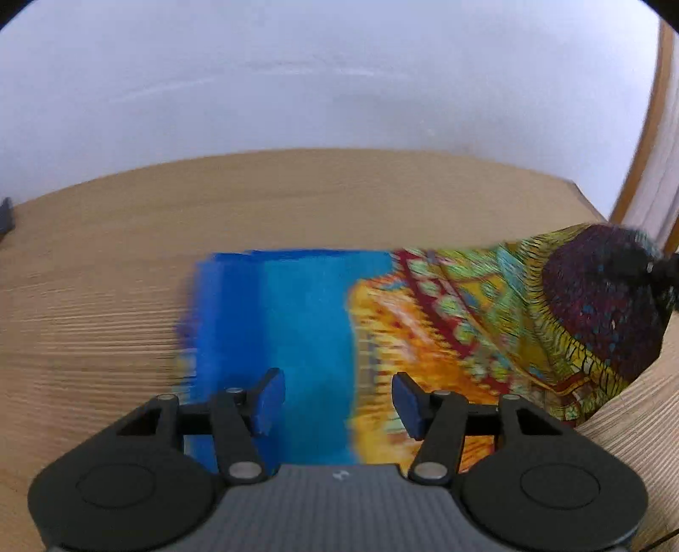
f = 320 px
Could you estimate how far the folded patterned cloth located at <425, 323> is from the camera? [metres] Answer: 0.222 m
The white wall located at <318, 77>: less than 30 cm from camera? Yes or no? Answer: no
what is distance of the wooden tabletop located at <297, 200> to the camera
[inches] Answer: 13.8 in
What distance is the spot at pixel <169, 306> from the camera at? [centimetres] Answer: 23.3 cm
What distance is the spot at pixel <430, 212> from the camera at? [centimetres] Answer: 34.8 cm
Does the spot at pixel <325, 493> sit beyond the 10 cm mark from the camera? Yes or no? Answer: no
